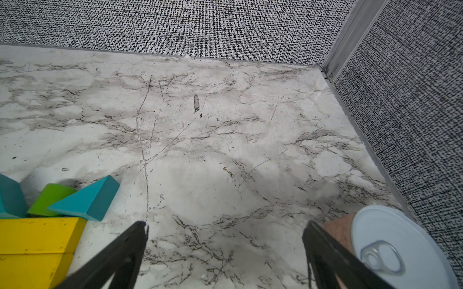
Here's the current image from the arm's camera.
fingertip move to the yellow block located at column 58, row 241 (centimetres; positive means right and up and forward): (-16.6, -6.7, 3.7)
the pull-tab lid alignment move from the gripper axis (centimetres; count right and up as positive): (13.5, -4.2)
sideways move to the teal triangle block located at column 87, row 204 (centimetres; count right as positive): -14.4
jaw tips to the green stub forward along the tool axis (centimetres): 7.4
the green stub lateral offset relative to the gripper (centimetres; count right as positive): -19.3
